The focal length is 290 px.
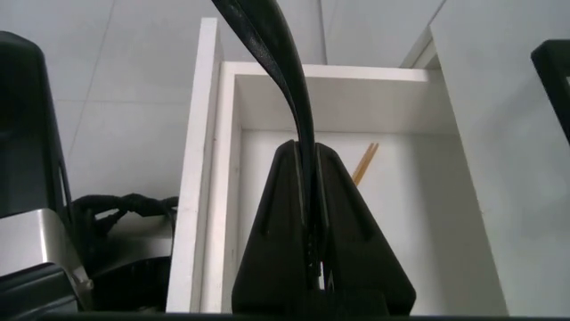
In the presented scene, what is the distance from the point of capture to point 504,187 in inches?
8.08

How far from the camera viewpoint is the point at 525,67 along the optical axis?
19.1cm

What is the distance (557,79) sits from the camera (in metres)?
0.164

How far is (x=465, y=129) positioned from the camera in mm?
244

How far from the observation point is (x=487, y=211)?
21.9 centimetres

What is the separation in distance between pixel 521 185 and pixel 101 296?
650mm

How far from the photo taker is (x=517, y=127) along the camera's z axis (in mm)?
194

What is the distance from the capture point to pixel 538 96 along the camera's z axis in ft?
0.593

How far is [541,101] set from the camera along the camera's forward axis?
0.589ft

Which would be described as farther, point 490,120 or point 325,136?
point 325,136

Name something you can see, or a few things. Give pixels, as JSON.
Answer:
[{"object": "black spoon", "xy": [272, 53]}]

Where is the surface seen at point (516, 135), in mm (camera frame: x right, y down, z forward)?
(158, -15, 196)

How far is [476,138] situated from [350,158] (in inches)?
8.38

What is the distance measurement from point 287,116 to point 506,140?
0.260 m

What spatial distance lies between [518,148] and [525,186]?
26mm

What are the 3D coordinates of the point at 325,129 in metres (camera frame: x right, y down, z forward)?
(0.064, -0.044, 0.444)

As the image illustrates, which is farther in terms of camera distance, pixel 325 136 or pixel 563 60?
pixel 325 136
